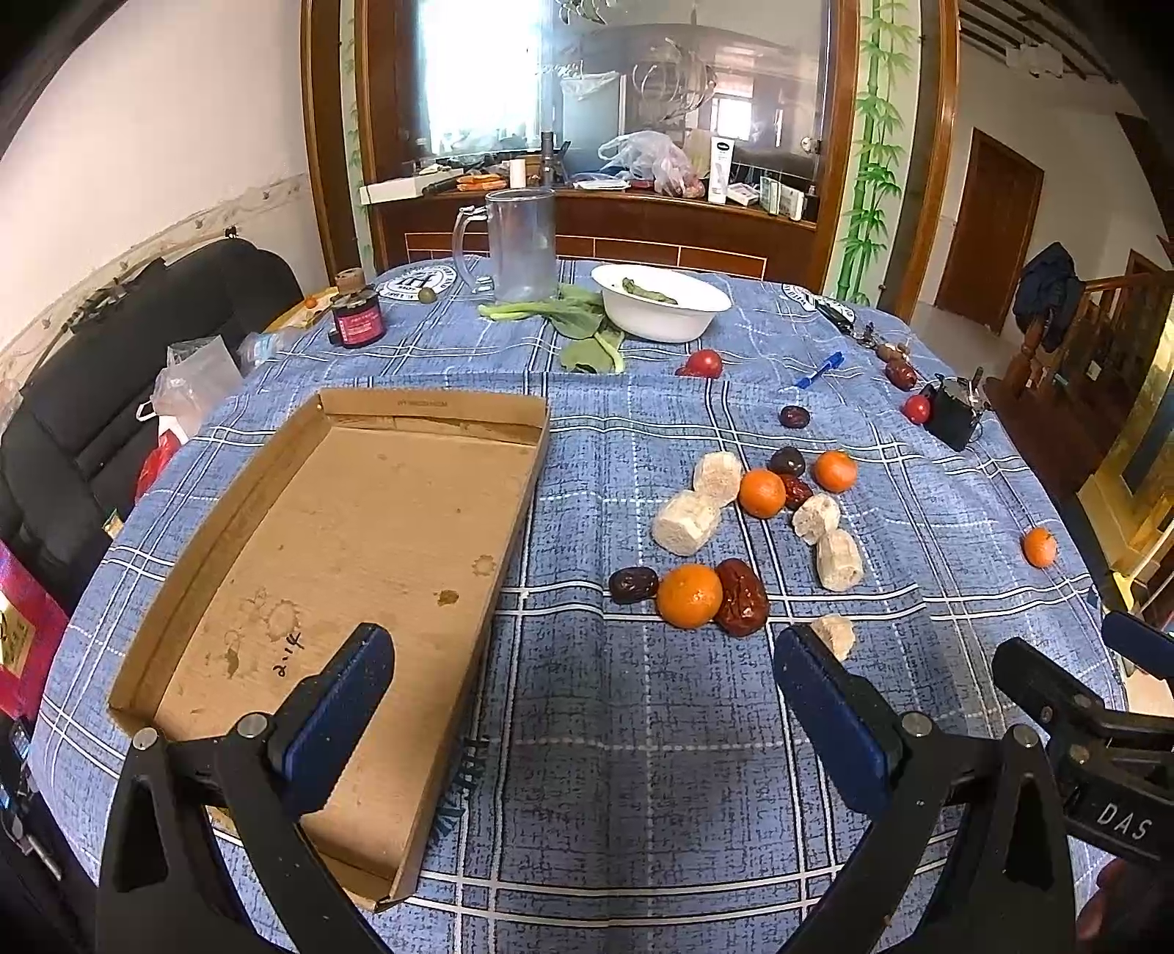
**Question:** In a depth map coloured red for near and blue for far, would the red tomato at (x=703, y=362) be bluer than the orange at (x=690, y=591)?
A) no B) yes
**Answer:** B) yes

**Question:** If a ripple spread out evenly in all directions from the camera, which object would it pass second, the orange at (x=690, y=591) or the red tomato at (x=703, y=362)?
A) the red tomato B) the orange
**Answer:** A) the red tomato

